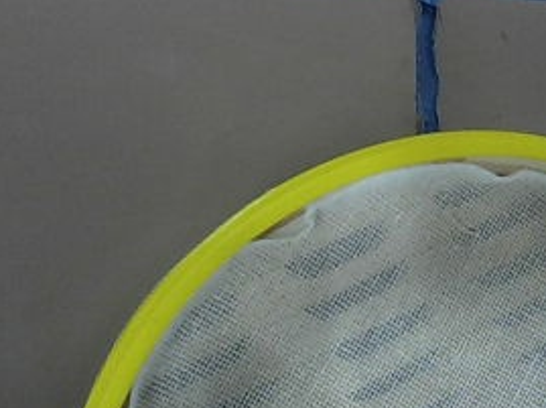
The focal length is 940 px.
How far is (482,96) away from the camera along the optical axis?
37.5 cm

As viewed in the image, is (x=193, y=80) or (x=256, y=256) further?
(x=193, y=80)

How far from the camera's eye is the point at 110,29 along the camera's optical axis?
0.355 meters

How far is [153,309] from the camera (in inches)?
10.71

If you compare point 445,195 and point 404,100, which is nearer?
point 445,195

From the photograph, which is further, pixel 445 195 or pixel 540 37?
pixel 540 37

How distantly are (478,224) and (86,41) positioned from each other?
0.155 metres

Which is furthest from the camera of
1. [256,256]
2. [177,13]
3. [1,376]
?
[177,13]

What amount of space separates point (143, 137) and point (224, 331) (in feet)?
0.300

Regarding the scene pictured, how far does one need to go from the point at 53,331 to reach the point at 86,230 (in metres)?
0.038

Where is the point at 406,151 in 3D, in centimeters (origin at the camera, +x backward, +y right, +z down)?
(-27.8, 4.0, -1.6)

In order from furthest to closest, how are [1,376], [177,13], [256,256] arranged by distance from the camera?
[177,13], [1,376], [256,256]

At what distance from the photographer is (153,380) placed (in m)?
0.294

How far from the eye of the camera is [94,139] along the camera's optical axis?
35.0 centimetres

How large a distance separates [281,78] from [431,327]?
0.379 ft

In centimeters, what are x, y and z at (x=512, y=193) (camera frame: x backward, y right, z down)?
(-30.4, 7.8, -0.4)

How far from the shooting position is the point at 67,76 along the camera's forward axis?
1.152 feet

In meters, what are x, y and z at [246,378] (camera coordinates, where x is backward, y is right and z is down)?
(-0.297, -0.008, 0.055)

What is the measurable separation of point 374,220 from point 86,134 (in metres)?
0.114

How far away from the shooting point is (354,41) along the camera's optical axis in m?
0.369

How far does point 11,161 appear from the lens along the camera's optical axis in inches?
13.58

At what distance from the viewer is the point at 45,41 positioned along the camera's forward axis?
35.1 centimetres
